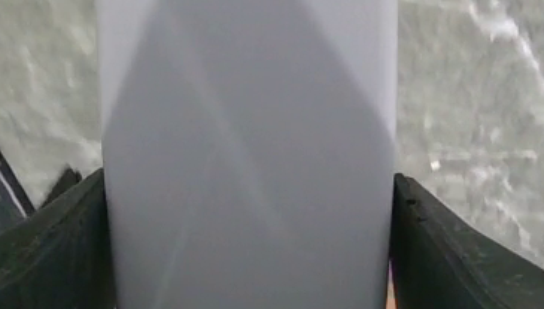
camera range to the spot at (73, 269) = 10 cm
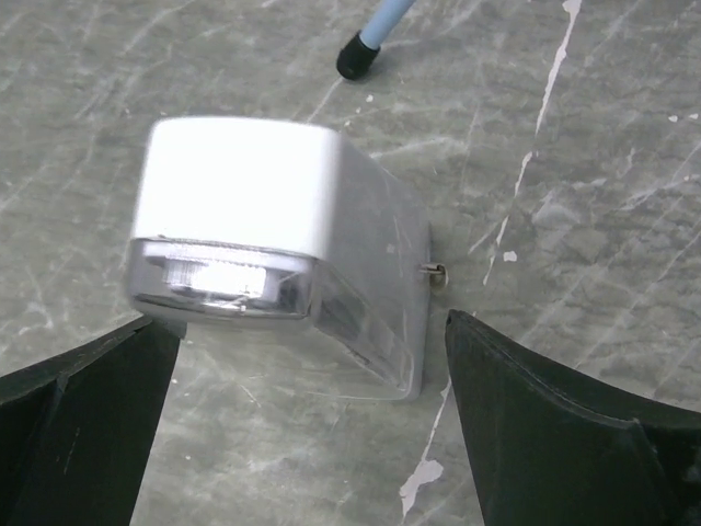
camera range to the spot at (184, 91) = 31 cm
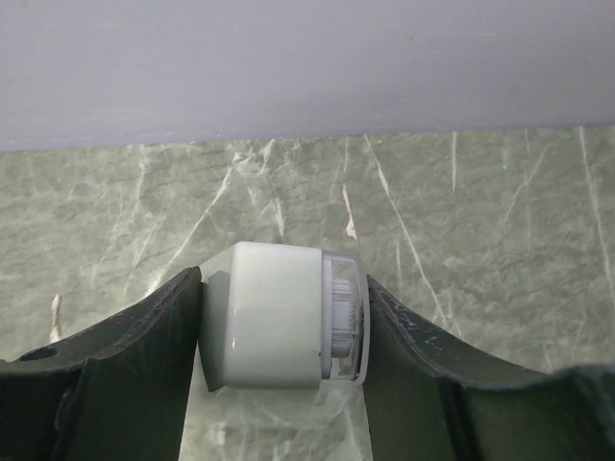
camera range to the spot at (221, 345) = 11 cm
